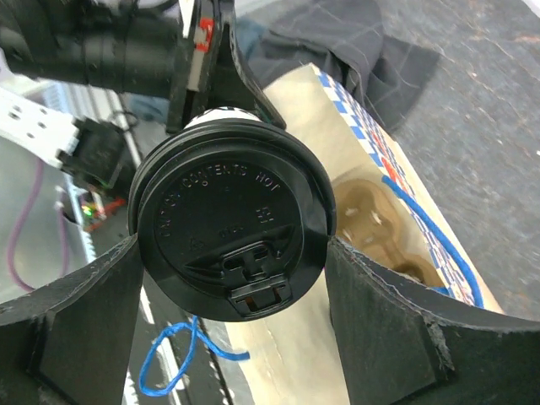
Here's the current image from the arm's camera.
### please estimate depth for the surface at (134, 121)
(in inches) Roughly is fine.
24 inches.

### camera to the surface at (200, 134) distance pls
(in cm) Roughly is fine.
13 centimeters.

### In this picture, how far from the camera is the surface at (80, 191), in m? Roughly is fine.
0.57 meters.

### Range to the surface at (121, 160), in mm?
480 millimeters.

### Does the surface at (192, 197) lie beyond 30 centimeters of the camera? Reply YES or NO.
NO.

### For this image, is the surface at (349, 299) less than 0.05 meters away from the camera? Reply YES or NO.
NO.

